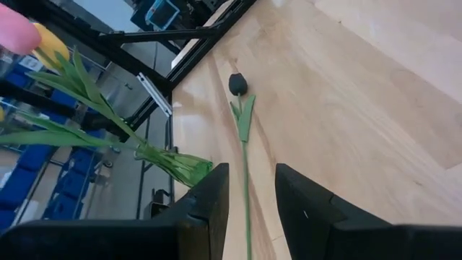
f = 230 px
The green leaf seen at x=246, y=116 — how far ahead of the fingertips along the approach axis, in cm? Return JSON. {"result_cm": 30.2}
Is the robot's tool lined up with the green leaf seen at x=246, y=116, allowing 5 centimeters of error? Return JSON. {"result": false}
